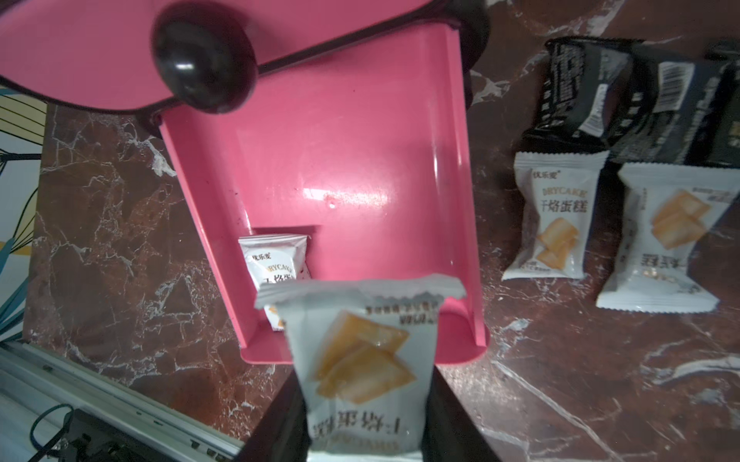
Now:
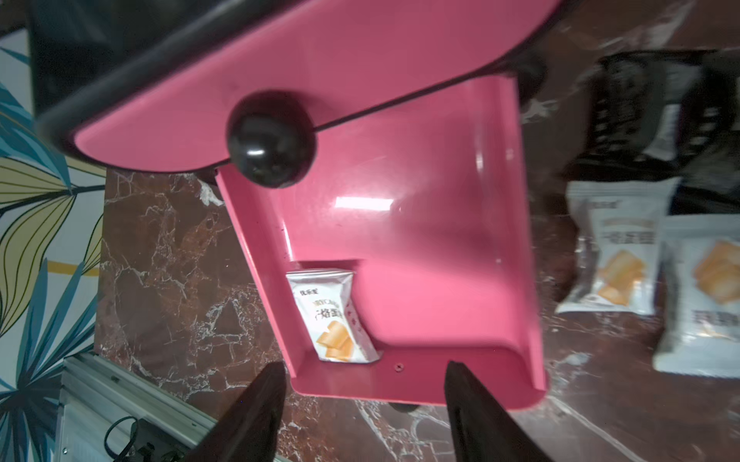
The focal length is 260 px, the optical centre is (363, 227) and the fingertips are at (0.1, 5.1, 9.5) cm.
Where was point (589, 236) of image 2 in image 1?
[532, 205]
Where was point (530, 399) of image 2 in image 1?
[472, 354]
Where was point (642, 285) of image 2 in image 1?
[575, 251]
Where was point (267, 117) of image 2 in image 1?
[196, 25]
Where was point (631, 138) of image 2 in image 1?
[570, 115]
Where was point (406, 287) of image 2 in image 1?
[361, 253]
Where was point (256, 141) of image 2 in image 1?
[185, 52]
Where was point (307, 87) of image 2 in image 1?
[249, 8]
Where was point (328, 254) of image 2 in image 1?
[284, 220]
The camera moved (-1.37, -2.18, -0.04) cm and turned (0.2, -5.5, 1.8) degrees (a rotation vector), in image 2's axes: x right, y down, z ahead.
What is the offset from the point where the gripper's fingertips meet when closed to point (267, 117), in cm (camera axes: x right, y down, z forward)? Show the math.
Match in image 1: (196, 25)
Lens distortion: small
Corrected for the turn = (196, 25) rotated by (-0.2, 5.5, -1.8) degrees = (224, 42)
Parallax in y = 42 − 117 = -75 px
Pixels from centre = 42 − 227 = -185 px
Depth = (focal length × move down − pixels from centre × move ahead) ÷ parallax = (260 × (-2.18) − (-185) × (-0.04)) ÷ (-75) = (-566.8 − 7.4) ÷ (-75) = -574.2 ÷ (-75) = 7.7 cm
Right of the camera ≈ -2.8 cm
Down from the camera ≈ -3.0 cm
Offset = (right, down, depth) − fingertips = (-2.8, -3.0, 7.7) − (0.1, 5.1, 9.5) = (-2.9, -8.1, -1.8) cm
Between the fingers? no
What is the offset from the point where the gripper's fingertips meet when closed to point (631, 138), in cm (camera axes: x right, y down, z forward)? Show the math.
Match in image 1: (570, 115)
Lens distortion: small
Corrected for the turn = (570, 115) rotated by (-0.2, 5.5, -1.8) degrees = (610, 99)
Parallax in y = 99 − 138 = -39 px
Pixels from centre = 99 − 227 = -128 px
Depth = (focal length × move down − pixels from centre × move ahead) ÷ parallax = (260 × (-2.18) − (-128) × (-0.04)) ÷ (-39) = (-566.8 − 5.12) ÷ (-39) = -571.92 ÷ (-39) = 14.7 cm
Right of the camera ≈ 15.2 cm
Down from the camera ≈ -4.7 cm
Offset = (right, down, depth) − fingertips = (15.2, -4.7, 14.7) − (0.1, 5.1, 9.5) = (15.1, -9.8, 5.2) cm
Between the fingers? no
